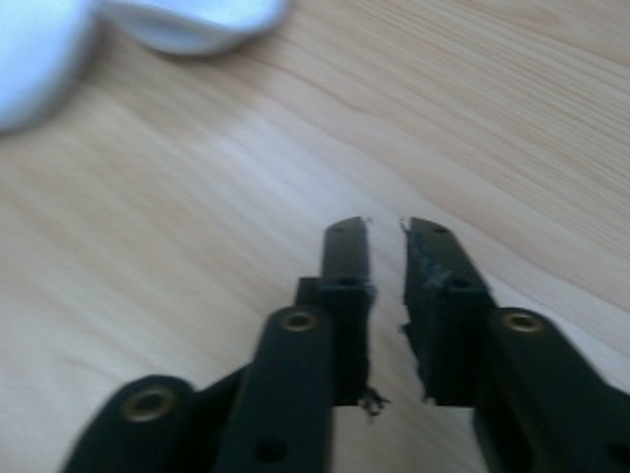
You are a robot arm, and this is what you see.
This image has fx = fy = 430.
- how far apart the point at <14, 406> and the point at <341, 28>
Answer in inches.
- Approximately 7.0 inches.
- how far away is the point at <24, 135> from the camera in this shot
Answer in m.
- Estimated at 0.162 metres.
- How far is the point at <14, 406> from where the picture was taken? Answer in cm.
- Close to 12.4 centimetres.
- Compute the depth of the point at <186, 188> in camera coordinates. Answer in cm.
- Roughly 15.2 centimetres.
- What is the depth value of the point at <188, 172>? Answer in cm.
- Looks like 15.5 centimetres.
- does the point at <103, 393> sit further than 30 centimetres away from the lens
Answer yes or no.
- No
